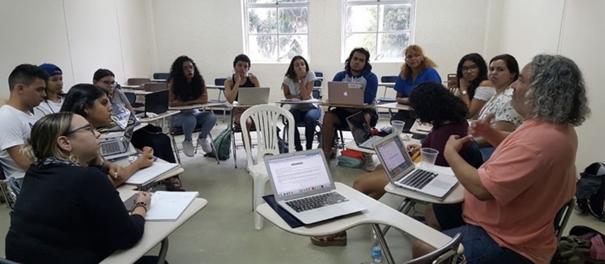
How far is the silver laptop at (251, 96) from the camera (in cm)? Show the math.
Edge pixels: (237, 96), (269, 96)
Real size ≈ 34.3 cm
Size in the image = 269 − 237 = 32 px
Focal length ≈ 350 px
Depth = focal length × real size / size in the image = 350 × 34.3 / 32 = 375.2 cm
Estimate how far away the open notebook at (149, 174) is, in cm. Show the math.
Edge pixels: (125, 183), (179, 165)
Real size ≈ 30.0 cm
Size in the image = √((179 − 125)² + (183 − 165)²) = 57 px
Depth = focal length × real size / size in the image = 350 × 30.0 / 57 = 184.2 cm
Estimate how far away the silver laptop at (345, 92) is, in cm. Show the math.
Edge pixels: (327, 93), (364, 93)
Real size ≈ 37.8 cm
Size in the image = 364 − 327 = 37 px
Depth = focal length × real size / size in the image = 350 × 37.8 / 37 = 357.6 cm
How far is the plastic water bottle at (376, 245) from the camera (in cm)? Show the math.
Edge pixels: (374, 232), (377, 263)
Real size ≈ 19.5 cm
Size in the image = √((377 − 374)² + (263 − 232)²) = 31 px
Depth = focal length × real size / size in the image = 350 × 19.5 / 31 = 220.2 cm
